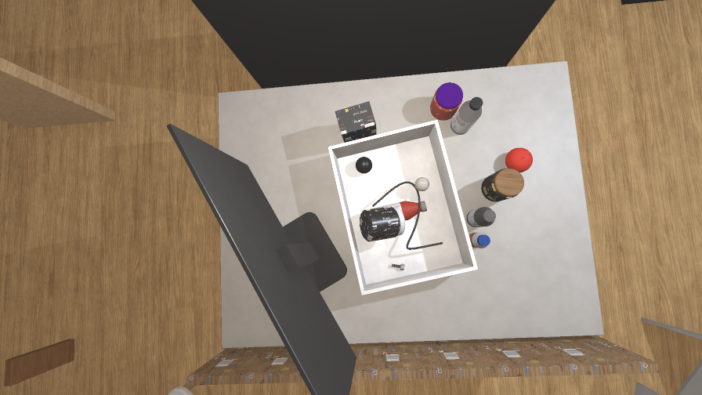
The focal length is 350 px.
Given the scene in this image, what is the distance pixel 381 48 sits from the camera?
4.355 feet

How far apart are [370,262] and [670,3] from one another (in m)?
1.996

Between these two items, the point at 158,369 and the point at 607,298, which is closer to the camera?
the point at 607,298

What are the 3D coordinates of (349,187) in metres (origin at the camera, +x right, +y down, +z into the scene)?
(-0.004, -0.029, 1.046)

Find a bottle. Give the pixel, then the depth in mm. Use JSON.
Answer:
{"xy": [479, 240], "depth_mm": 908}

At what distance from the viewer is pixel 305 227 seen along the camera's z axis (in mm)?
1037

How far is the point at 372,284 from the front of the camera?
3.210 ft

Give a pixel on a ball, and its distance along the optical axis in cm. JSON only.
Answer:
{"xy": [363, 164], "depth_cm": 100.1}

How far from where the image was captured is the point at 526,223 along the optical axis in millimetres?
996

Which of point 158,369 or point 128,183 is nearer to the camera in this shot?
point 158,369

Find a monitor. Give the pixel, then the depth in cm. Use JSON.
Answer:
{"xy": [276, 265], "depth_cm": 71.1}

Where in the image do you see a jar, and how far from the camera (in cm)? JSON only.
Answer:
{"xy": [381, 223], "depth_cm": 87.8}

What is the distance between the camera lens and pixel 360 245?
1025 mm

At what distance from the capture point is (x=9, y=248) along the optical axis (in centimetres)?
184.4

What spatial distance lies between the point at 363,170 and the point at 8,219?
2058mm

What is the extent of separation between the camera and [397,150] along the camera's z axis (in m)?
1.047

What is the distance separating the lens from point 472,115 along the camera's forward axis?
35.35 inches

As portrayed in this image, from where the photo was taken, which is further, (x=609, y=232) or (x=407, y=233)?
(x=609, y=232)

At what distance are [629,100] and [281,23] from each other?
1.643 meters

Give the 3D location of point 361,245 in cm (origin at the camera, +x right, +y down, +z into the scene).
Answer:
(3.1, 14.1, 102.5)

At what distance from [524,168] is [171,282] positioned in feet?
5.458
